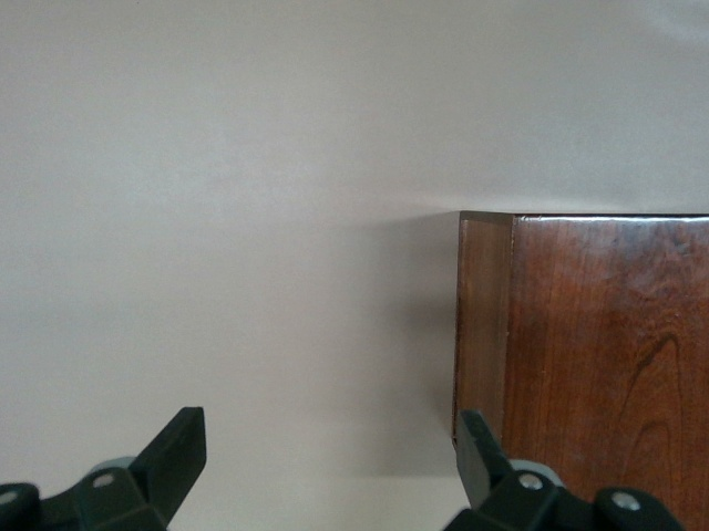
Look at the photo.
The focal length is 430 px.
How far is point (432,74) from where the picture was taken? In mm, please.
582 millimeters
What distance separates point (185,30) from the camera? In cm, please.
57.3 centimeters
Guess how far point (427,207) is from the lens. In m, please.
0.606 meters
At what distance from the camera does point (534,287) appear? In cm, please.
40.2 centimeters
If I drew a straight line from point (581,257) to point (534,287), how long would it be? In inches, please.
2.0 inches
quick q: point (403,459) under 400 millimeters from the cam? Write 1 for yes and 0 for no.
0
